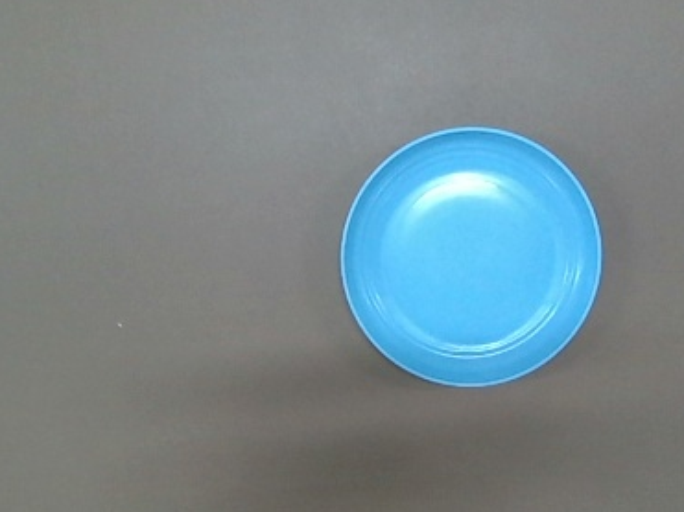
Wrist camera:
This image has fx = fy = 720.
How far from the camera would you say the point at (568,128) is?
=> 54.4 cm
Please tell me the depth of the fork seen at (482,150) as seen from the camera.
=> This image doesn't seem to have a fork in it.
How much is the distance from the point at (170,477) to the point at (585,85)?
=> 45.7 cm
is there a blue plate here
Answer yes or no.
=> yes
